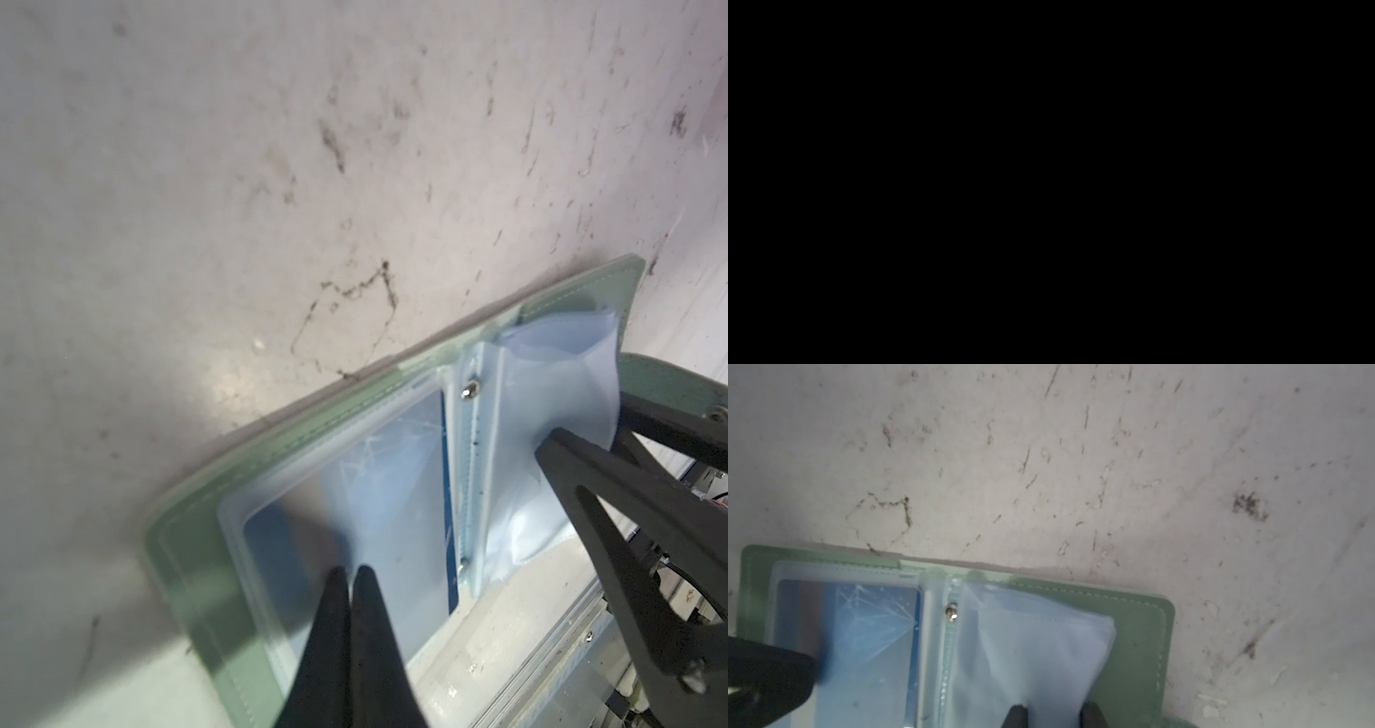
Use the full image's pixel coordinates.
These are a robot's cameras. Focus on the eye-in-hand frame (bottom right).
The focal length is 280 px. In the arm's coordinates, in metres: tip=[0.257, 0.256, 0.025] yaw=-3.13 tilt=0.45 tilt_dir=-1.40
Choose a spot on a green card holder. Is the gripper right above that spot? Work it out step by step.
Green card holder: at (1139, 628)
Where the gripper would land: (1054, 714)
Gap right in the image ~ 0.030 m
Gap up in the image ~ 0.029 m
Image right, in the arm's axes = (cos(yaw), sin(yaw)) = (cos(-3.13), sin(-3.13)) = (-1.000, -0.012)
Image up, in the arm's axes = (-sin(yaw), cos(yaw)) = (0.012, -1.000)
Move = gap right * image right + gap up * image up = 0.030 * (-1.000, -0.012) + 0.029 * (0.012, -1.000) = (-0.030, -0.029) m
Target = tip + move = (0.257, 0.256) + (-0.030, -0.029) = (0.227, 0.227) m
Length of the move = sqrt((-0.030)**2 + (-0.029)**2) = 0.042 m
Lined up (within 0.02 m)? 0.042 >= 0.02, so no
